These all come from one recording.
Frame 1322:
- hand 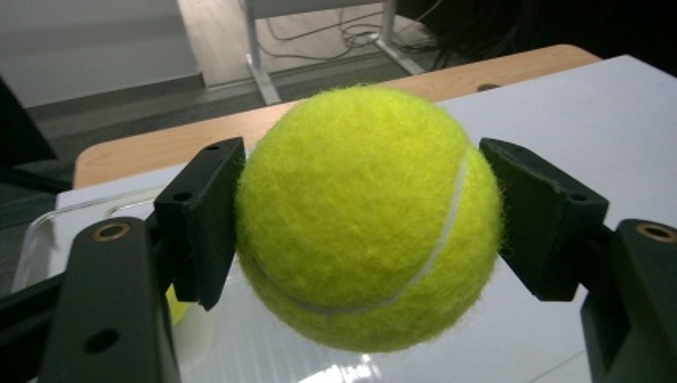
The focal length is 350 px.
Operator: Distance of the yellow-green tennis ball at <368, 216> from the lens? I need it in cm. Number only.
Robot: 7.4
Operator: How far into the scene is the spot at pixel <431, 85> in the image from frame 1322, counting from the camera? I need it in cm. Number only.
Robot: 52.2
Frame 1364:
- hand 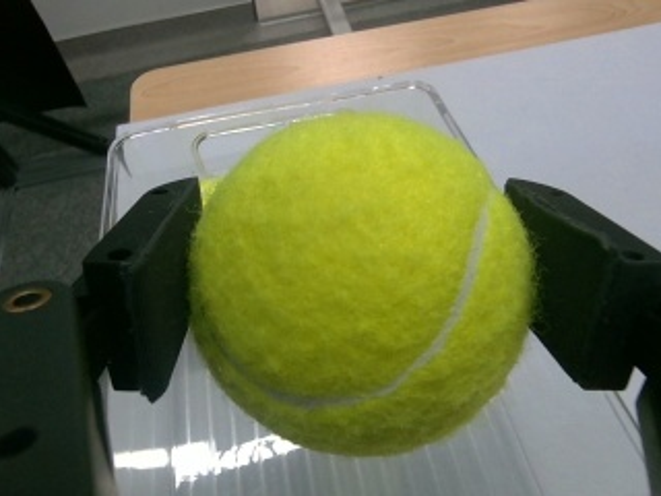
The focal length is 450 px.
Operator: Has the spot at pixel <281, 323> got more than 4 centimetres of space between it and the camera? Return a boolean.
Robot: True
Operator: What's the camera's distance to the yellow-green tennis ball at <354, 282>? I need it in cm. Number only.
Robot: 7.5
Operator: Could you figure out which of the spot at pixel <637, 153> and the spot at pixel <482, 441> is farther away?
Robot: spot at pixel <637, 153>
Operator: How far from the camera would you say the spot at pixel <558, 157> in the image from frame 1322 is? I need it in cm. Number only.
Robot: 38.1
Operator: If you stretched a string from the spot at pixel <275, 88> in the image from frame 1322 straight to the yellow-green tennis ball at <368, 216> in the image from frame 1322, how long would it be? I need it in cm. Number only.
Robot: 176.9
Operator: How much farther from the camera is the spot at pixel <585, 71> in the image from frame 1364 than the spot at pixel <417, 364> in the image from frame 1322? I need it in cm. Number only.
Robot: 11.2
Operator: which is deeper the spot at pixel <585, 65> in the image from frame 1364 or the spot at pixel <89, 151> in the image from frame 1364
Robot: spot at pixel <89, 151> in the image from frame 1364
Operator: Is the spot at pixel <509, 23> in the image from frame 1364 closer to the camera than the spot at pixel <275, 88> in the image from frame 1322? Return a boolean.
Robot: True
